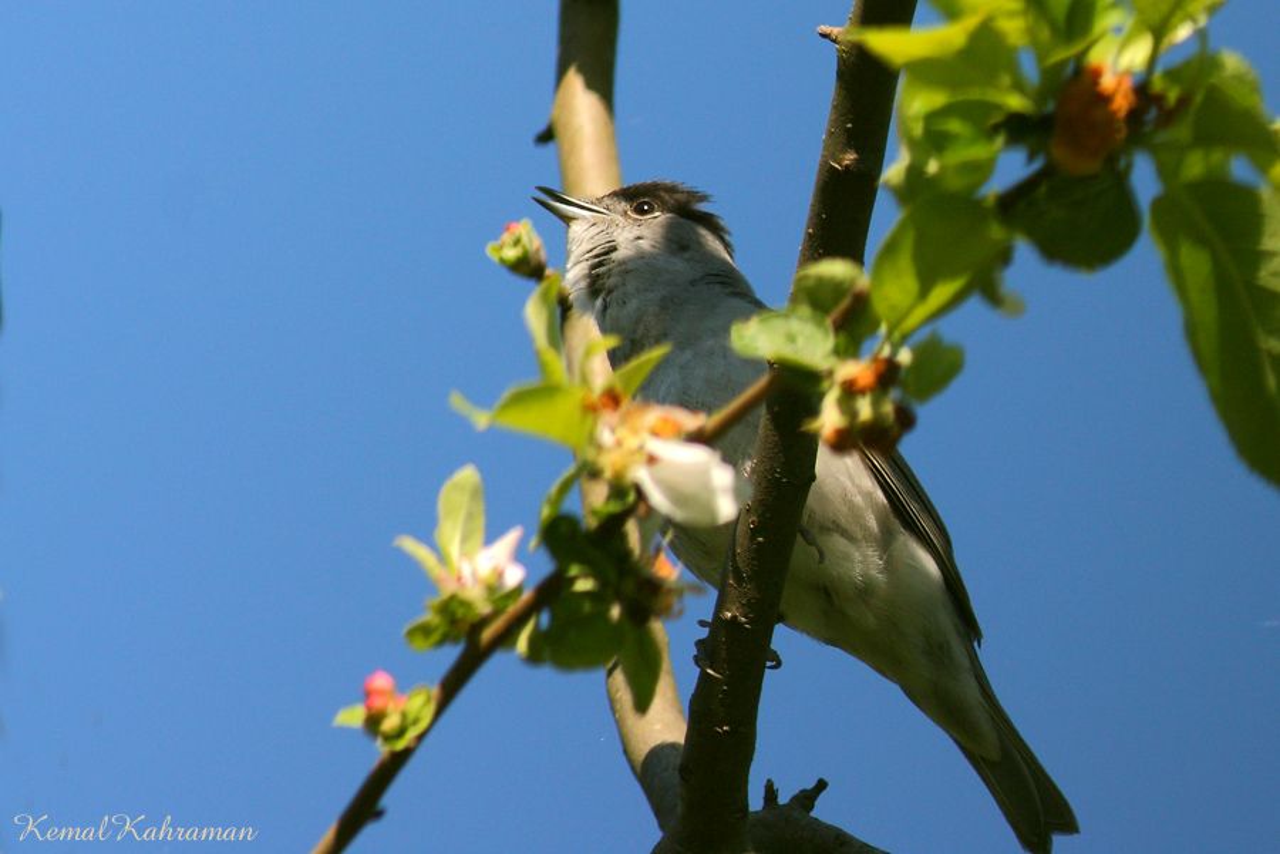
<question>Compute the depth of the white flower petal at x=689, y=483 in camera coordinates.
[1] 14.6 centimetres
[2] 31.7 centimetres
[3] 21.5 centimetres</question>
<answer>2</answer>
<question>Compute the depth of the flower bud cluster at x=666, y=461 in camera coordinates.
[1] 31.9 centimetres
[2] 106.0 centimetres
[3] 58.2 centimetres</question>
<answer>1</answer>
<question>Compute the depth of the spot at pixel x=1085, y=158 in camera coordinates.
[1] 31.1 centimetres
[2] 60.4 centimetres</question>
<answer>1</answer>
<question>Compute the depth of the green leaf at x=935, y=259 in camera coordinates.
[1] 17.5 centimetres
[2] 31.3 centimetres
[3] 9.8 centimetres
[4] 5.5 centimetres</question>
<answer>2</answer>
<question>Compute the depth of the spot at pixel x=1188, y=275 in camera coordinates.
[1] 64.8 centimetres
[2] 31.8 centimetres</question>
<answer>2</answer>
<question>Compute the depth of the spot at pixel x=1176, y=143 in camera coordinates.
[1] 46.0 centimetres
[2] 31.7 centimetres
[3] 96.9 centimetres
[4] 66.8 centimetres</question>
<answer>2</answer>
